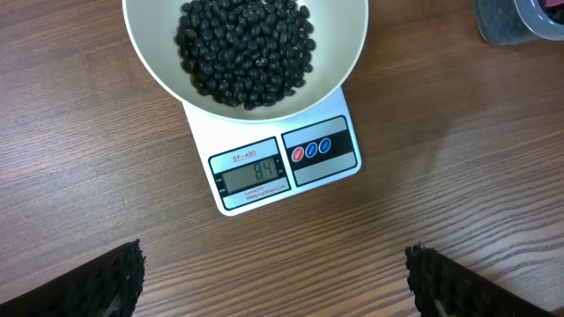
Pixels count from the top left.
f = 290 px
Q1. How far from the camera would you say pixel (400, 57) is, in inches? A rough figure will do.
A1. 13 inches

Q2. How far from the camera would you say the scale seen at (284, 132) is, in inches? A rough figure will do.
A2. 11 inches

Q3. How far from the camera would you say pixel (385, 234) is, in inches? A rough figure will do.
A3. 12 inches

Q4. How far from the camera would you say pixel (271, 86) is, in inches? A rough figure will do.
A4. 10 inches

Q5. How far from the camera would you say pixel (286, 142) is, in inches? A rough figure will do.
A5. 11 inches

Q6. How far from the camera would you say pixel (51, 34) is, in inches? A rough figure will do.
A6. 11 inches

